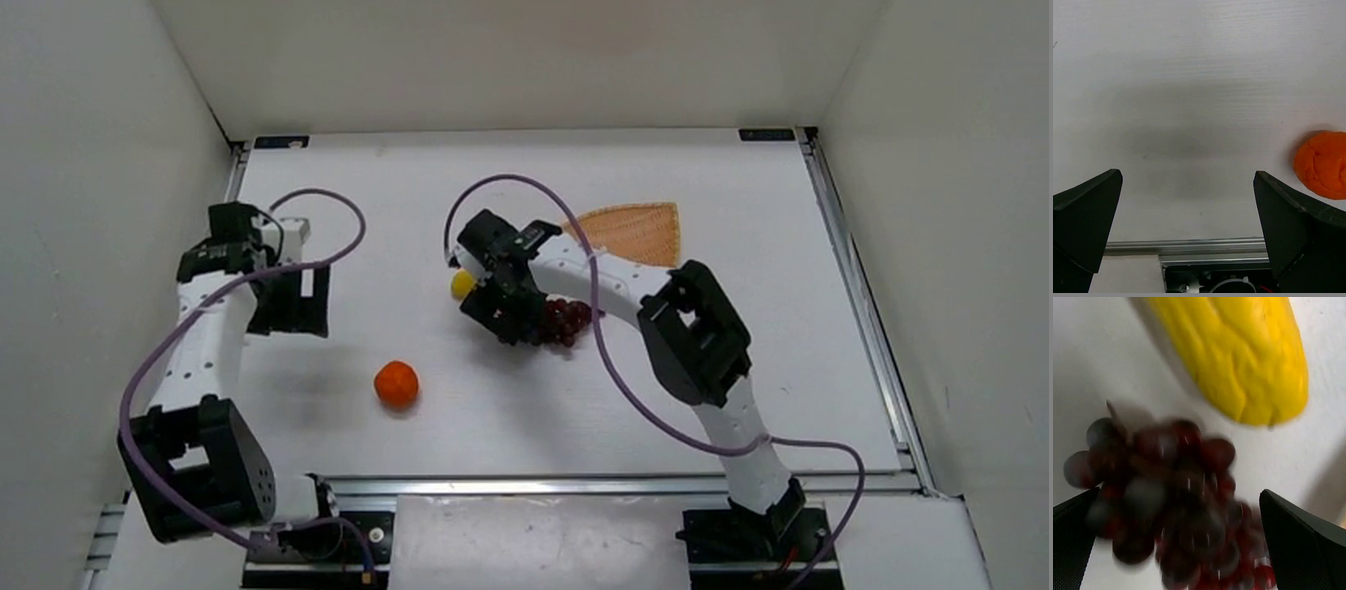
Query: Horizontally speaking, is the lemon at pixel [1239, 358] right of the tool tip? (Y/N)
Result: Y
